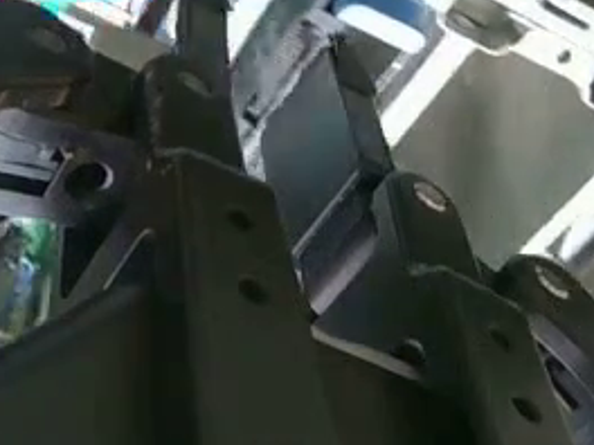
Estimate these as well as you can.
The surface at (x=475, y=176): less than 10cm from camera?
no
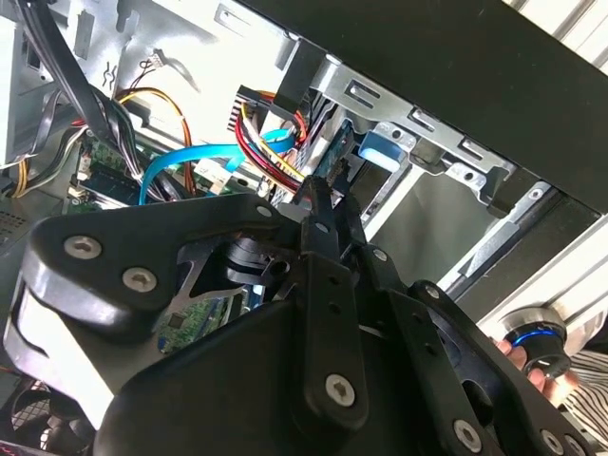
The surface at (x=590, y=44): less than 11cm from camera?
no
